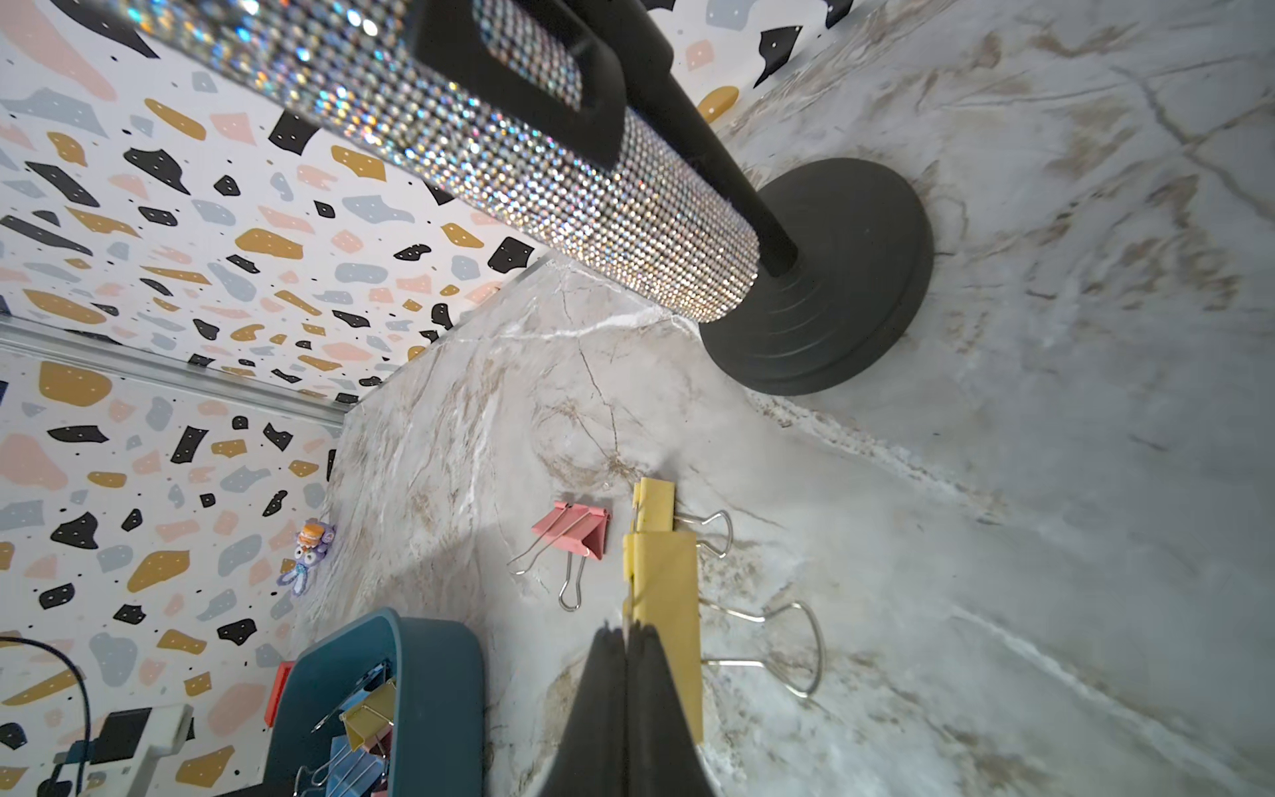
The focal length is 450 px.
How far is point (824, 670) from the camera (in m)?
0.173
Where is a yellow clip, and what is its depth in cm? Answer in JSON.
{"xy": [665, 608], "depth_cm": 11.9}
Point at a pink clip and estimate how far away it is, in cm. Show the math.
Location: (576, 529)
Edge pixels: (566, 551), (573, 504)
Span in the image = √((573 − 566)² + (551 − 504)²) = 48 px
True span ≈ 3.0 cm
Distance from the camera = focal length × true span ÷ span in the image = 450 × 3.0 ÷ 48 = 28.1 cm
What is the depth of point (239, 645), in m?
0.644
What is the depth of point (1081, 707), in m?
0.127
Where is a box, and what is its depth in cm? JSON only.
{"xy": [442, 691], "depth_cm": 27.9}
